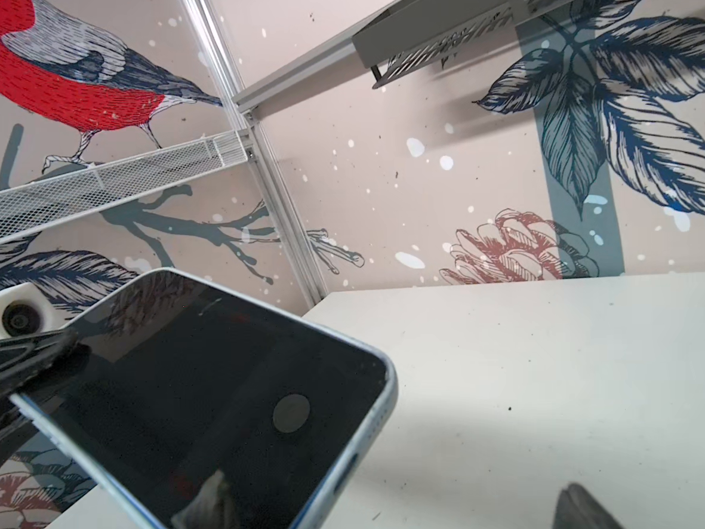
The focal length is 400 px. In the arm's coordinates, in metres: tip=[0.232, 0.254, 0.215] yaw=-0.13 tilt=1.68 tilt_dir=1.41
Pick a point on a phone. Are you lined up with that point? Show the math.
Phone: pixel (214, 383)
Going straight down, the gripper lands: below the image
Offset right in the image: about -0.051 m
Offset up in the image: about 0.033 m
Image right, in the arm's axes = (cos(yaw), sin(yaw)) = (cos(-0.13), sin(-0.13)) = (0.992, -0.130)
Image up, in the arm's axes = (-sin(yaw), cos(yaw)) = (0.130, 0.992)
Move = offset right * image right + offset up * image up = -0.051 * (0.992, -0.130) + 0.033 * (0.130, 0.992) = (-0.046, 0.039) m
New position = tip + move = (0.232, 0.254) + (-0.046, 0.039) = (0.186, 0.293) m
Length of the move = sqrt((-0.046)^2 + 0.039^2) = 0.060 m
Lined up (within 0.02 m)? 0.060 >= 0.02, so no
